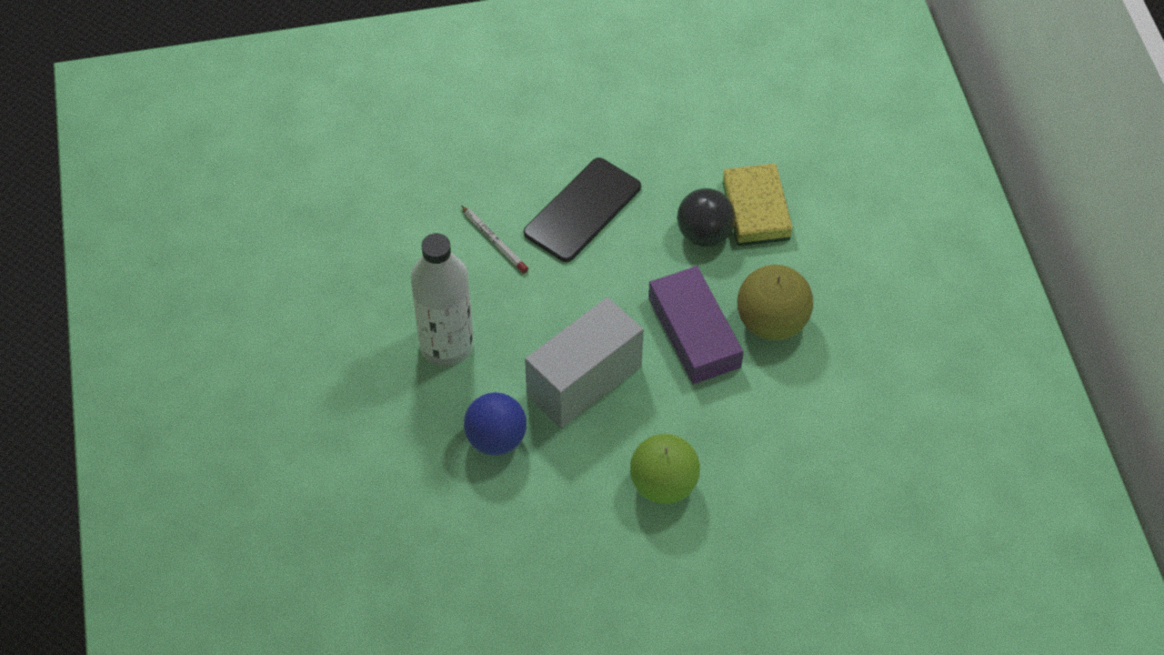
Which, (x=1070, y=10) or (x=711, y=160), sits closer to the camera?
(x=1070, y=10)

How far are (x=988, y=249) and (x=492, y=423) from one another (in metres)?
0.623

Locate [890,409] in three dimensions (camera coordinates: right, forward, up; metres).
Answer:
(0.334, 2.021, -0.089)

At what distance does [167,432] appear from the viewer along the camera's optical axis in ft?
6.579

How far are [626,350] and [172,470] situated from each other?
0.497 m

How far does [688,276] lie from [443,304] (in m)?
0.293

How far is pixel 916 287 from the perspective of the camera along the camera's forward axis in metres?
2.112

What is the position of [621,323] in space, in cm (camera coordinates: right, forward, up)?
(4.2, 199.3, 0.4)

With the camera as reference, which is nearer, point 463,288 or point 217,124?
point 463,288

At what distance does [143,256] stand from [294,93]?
0.288 meters

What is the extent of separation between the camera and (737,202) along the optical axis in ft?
7.044

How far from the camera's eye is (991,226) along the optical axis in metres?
2.160

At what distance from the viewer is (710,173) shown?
2203mm

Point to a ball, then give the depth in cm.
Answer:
(495, 423), 193.9 cm

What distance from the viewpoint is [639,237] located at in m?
2.150

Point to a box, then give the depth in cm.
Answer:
[584,362], 196.6 cm

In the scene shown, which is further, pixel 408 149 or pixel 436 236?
pixel 408 149

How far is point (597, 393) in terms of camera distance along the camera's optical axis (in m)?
2.015

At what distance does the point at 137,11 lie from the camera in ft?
11.637
